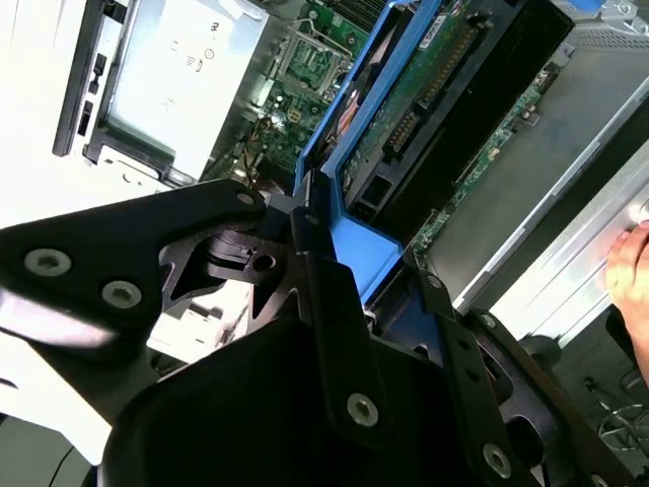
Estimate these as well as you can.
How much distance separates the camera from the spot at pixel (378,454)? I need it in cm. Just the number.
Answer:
6.2
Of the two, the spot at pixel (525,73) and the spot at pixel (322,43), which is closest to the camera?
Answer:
spot at pixel (525,73)
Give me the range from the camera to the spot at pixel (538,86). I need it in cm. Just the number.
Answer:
39.5
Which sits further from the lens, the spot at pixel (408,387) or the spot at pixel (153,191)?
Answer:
spot at pixel (153,191)
